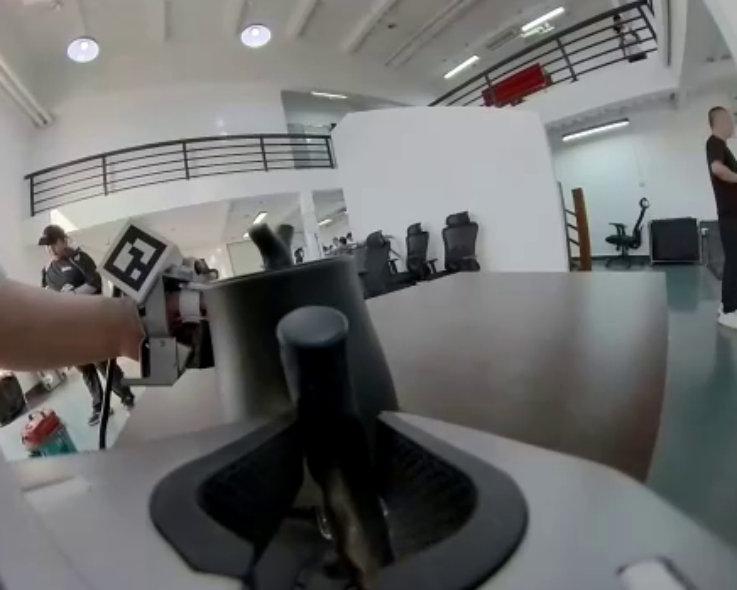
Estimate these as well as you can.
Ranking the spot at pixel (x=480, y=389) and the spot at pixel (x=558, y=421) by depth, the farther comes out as the spot at pixel (x=480, y=389).
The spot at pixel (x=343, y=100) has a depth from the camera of 511 centimetres.
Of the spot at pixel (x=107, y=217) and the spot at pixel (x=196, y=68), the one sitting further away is the spot at pixel (x=196, y=68).
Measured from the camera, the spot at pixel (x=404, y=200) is 350 centimetres away.
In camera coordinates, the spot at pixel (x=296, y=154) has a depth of 450 centimetres.
